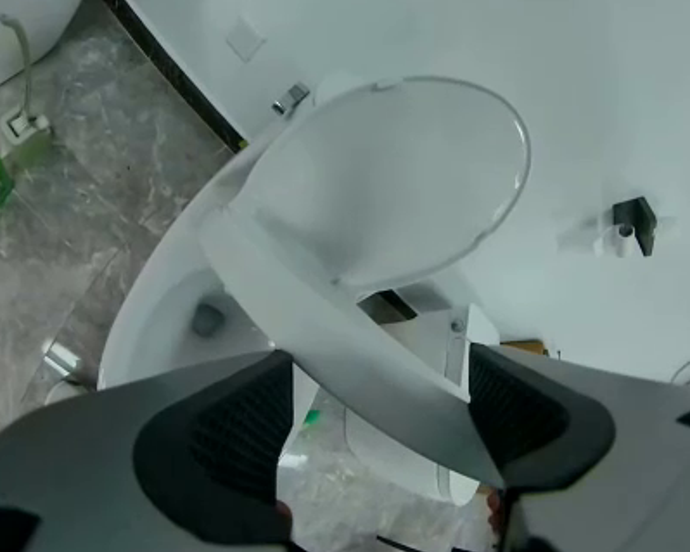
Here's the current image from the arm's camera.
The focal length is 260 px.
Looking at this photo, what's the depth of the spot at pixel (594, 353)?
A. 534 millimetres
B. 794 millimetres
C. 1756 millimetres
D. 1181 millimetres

D

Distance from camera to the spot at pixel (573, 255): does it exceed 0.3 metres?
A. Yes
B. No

A

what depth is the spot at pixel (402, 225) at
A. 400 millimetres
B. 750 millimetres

A

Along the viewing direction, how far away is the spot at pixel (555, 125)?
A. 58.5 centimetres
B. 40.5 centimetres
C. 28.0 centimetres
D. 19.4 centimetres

B

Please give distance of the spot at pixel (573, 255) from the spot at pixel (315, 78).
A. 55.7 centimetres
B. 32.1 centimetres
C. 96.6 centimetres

C

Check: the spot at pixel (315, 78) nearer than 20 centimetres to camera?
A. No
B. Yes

A

